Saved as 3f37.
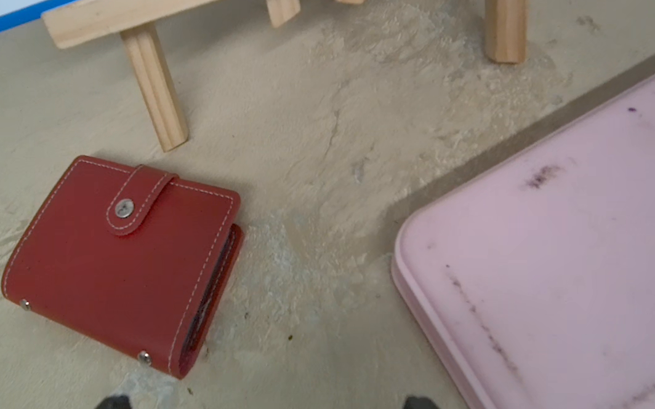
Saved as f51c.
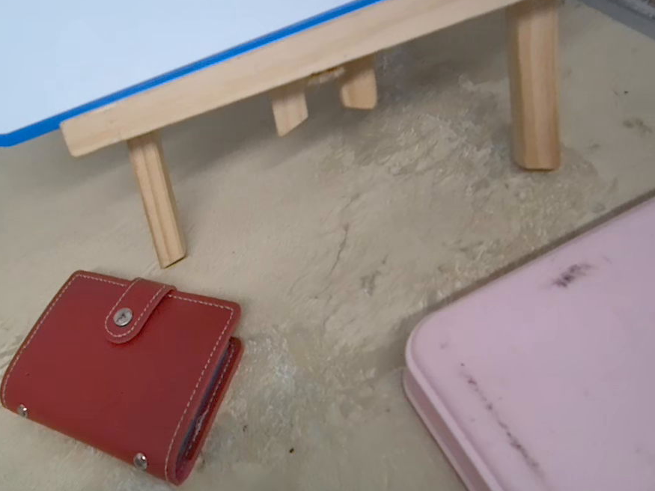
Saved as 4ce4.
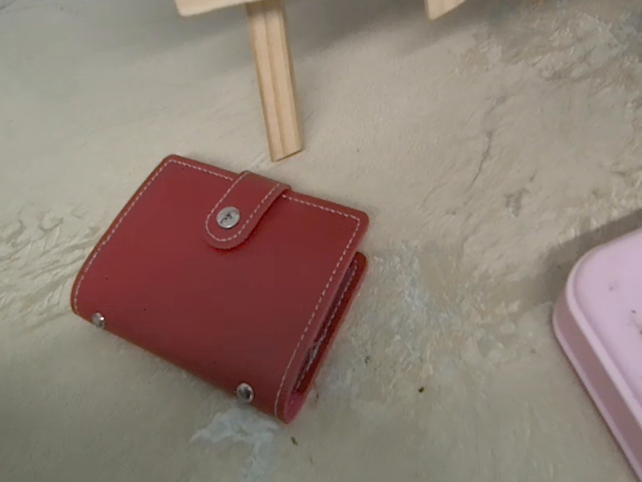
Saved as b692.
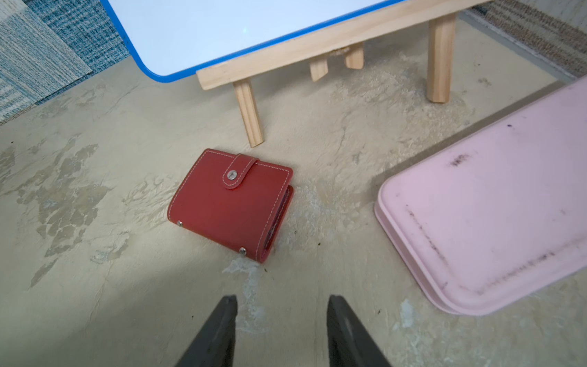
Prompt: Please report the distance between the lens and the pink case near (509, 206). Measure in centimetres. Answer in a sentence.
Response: From where the picture was taken, the pink case near (509, 206) is about 15.1 cm away.

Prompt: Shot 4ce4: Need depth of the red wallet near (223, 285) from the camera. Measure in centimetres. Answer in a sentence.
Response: Relative to the camera, the red wallet near (223, 285) sits at a depth of 20.8 cm.

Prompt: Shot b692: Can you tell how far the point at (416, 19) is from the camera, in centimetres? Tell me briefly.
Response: The depth at the point at (416, 19) is 16.3 cm.

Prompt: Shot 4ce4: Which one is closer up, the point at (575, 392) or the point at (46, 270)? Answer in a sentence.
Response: Of the point at (46, 270) and the point at (575, 392), the one nearer the lens is the point at (575, 392).

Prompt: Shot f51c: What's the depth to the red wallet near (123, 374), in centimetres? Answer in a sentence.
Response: Measured from the camera, the red wallet near (123, 374) is 21.1 cm away.

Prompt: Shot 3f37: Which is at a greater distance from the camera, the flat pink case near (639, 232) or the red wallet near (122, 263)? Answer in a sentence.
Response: In terms of distance to the camera, between the flat pink case near (639, 232) and the red wallet near (122, 263) the larger belongs to the red wallet.

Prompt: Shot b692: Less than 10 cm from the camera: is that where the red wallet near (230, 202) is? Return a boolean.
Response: False

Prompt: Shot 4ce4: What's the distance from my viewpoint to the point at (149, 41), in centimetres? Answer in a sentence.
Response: The point at (149, 41) lies at roughly 32.3 cm from the camera.

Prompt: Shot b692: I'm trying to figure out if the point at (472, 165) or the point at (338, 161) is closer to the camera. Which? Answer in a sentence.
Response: Looking at the point at (472, 165) and the point at (338, 161), the camera sits closer to the point at (472, 165).

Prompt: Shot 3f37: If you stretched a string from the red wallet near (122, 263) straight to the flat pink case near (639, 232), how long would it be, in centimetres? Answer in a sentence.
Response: The real-world distance between the red wallet near (122, 263) and the flat pink case near (639, 232) is approximately 20.3 cm.

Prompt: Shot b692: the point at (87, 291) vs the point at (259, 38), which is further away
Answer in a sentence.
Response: Of the point at (87, 291) and the point at (259, 38), the one sitting further away is the point at (87, 291).

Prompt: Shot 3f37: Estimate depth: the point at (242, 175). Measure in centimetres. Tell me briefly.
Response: The depth of the point at (242, 175) is 21.7 cm.

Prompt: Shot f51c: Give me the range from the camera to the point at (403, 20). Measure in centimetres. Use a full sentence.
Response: The distance between the camera and the point at (403, 20) comes out to 21.3 cm.

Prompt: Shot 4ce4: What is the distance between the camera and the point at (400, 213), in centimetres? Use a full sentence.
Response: The distance between the camera and the point at (400, 213) comes out to 23.0 cm.

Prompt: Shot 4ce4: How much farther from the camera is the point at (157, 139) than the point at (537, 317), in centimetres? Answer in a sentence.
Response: The depth of the point at (157, 139) exceeds that of the point at (537, 317) by 8.4 cm.

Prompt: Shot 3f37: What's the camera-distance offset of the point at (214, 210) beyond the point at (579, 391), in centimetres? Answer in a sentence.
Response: Taking the point at (579, 391) as the reference, the point at (214, 210) is farther away by 5.3 cm.

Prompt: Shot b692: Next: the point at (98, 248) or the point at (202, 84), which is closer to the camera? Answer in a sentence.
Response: Looking at the point at (98, 248) and the point at (202, 84), the camera sits closer to the point at (202, 84).

